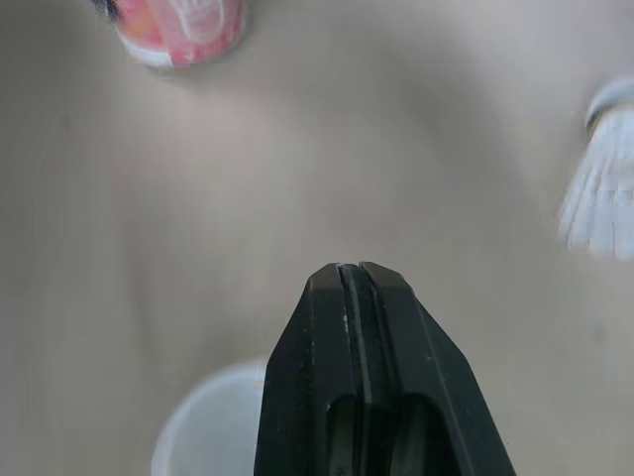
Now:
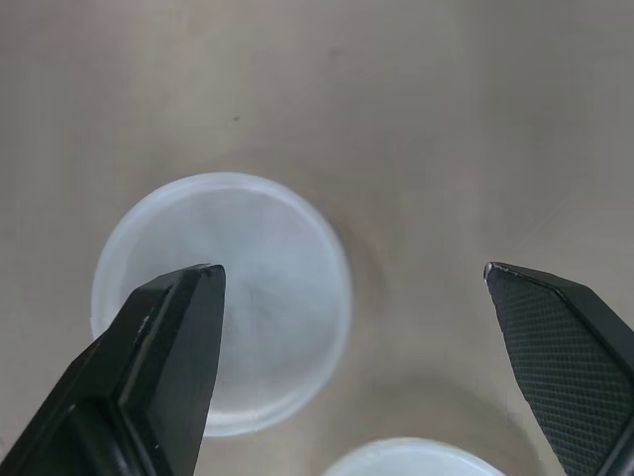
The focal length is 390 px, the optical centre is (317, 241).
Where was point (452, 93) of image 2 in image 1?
[421, 299]
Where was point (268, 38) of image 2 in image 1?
[290, 246]
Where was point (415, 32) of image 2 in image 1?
[395, 251]
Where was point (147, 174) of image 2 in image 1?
[189, 347]
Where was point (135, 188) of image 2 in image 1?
[178, 359]
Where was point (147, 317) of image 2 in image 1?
on the gripper
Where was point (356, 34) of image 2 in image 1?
[353, 249]
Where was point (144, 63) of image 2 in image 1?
[194, 257]
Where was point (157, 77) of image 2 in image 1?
[203, 268]
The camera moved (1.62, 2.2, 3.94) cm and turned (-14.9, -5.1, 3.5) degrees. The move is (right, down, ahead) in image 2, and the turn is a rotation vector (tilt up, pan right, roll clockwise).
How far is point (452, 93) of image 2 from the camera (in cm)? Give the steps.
Same point in image 1: (421, 299)
Lens distortion: small
Corrected for the turn = (421, 299) rotated by (14.9, 5.1, -3.5) degrees = (459, 189)
Disparity in y = 189 - 93 = 96 px
Pixels from centre = 189 - 241 = -52 px
Depth = (focal length * move down - pixels from centre * move ahead) / disparity = (390 * 2.2 - (-52) * 3.94) / 96 = (858 - (-204.88)) / 96 = 1062.88 / 96 = 11.1 cm
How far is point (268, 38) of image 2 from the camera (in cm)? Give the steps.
Same point in image 1: (290, 246)
Lens distortion: small
Corrected for the turn = (290, 246) rotated by (14.9, 5.1, -3.5) degrees = (322, 143)
Disparity in y = 143 - 38 = 105 px
Pixels from centre = 143 - 241 = -98 px
Depth = (focal length * move down - pixels from centre * move ahead) / disparity = (390 * 2.2 - (-98) * 3.94) / 105 = (858 - (-386.12)) / 105 = 1244.12 / 105 = 11.8 cm
